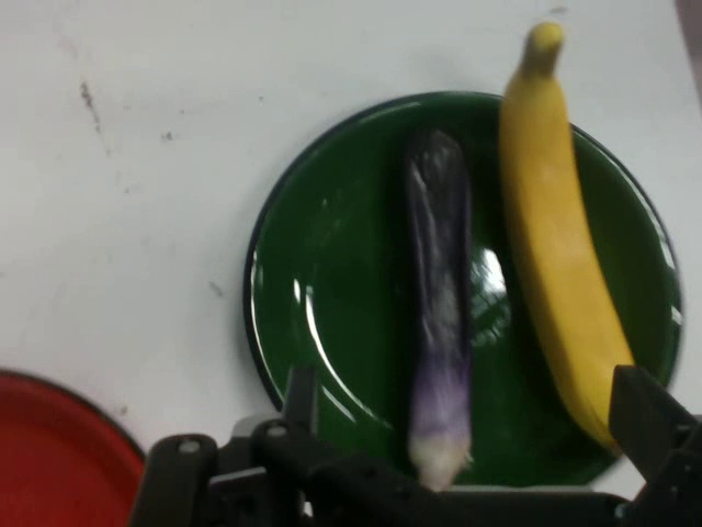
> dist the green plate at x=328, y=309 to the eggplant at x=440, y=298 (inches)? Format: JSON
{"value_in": 2.6}
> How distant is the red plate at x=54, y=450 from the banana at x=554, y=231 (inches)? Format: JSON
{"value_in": 10.8}
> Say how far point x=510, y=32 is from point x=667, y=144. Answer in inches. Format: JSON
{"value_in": 4.7}
